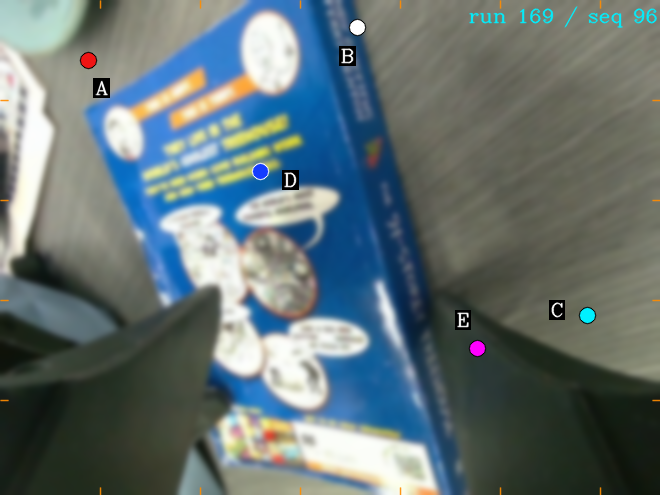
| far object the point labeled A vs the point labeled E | point labeled A |
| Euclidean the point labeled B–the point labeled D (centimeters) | 6 |
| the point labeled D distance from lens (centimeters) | 14 |
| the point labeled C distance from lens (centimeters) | 12 |
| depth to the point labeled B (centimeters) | 13 |
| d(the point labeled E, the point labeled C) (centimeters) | 5 |
